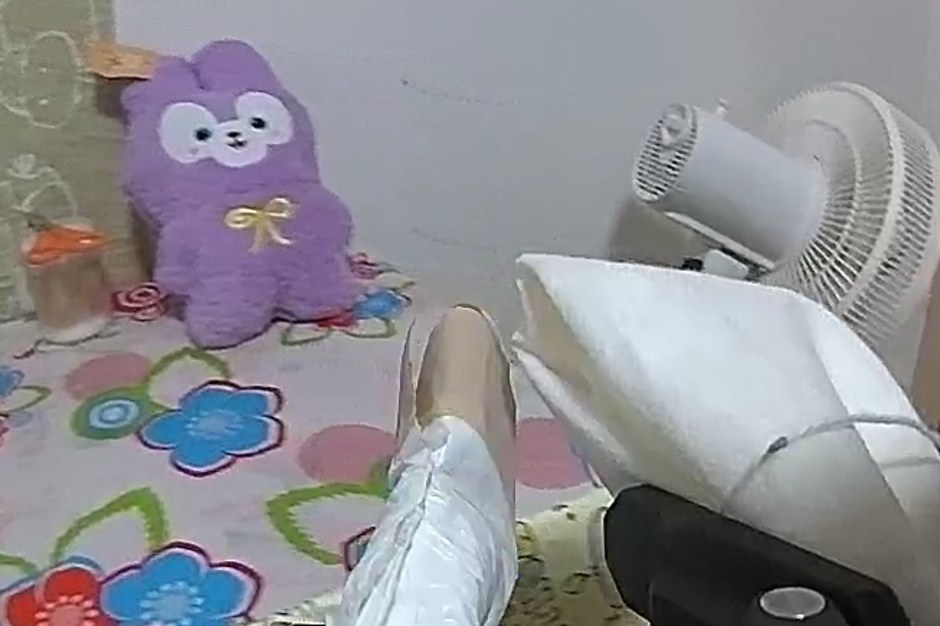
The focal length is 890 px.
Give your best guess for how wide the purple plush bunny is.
0.119 m wide.

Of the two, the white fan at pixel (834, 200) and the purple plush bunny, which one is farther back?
The white fan, by depth.

